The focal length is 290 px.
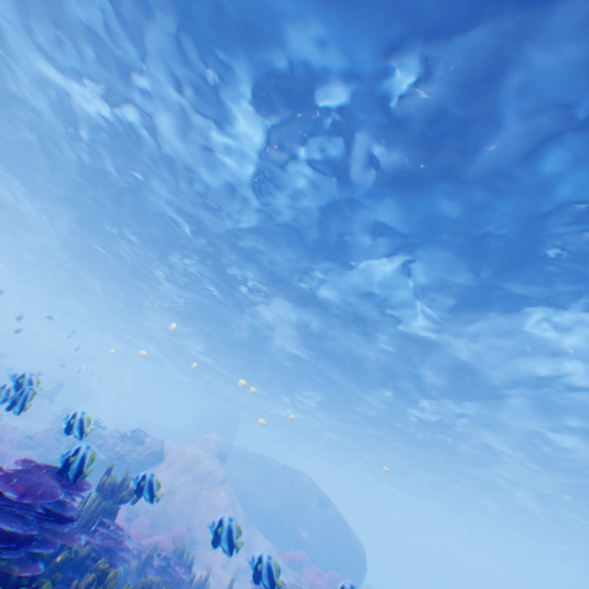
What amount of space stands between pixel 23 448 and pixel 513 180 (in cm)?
2349

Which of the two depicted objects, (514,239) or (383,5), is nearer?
(383,5)

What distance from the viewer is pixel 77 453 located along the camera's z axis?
14.8 feet

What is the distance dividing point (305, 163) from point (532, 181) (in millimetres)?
7061

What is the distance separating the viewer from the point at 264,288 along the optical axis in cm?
1811

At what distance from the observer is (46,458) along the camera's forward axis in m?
15.1

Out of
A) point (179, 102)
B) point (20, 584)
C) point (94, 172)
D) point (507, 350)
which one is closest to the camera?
point (20, 584)

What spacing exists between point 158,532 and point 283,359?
1446 centimetres

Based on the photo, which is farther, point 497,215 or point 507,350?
point 507,350

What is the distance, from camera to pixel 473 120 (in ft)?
26.2

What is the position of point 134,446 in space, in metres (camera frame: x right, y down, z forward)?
(-9.56, 9.12, 17.64)

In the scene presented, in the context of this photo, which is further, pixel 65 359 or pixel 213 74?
pixel 65 359

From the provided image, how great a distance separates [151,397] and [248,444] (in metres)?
28.6

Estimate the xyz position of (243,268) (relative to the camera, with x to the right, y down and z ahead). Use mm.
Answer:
(-3008, -1545, 17344)

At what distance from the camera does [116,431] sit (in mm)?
20328

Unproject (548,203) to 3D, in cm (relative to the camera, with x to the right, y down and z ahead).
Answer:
(758, -270, 877)

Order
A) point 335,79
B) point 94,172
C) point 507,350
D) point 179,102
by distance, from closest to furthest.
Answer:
point 335,79 → point 179,102 → point 507,350 → point 94,172

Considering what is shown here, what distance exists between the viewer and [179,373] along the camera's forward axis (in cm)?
4447

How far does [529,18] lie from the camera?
20.7 ft

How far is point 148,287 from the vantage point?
81.4 feet

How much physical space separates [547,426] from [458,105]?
63.5 feet

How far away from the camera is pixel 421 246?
11.5 meters

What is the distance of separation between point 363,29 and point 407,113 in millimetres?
2347
